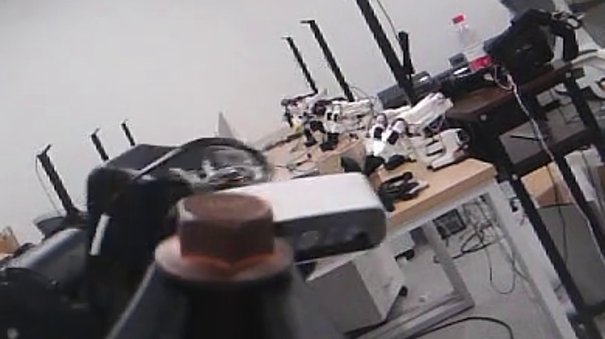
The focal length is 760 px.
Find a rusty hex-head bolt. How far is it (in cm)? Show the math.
Location: (224, 228)
Edges: (177, 230), (273, 230)
Size in pixels = 273 − 177 = 96 px
True size ≈ 1.4 cm
Depth = focal length × true size ÷ size in pixels = 760 × 1.4 ÷ 96 = 11.1 cm
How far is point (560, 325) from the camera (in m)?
1.917
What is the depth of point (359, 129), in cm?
302.9
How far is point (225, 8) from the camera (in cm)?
503.1
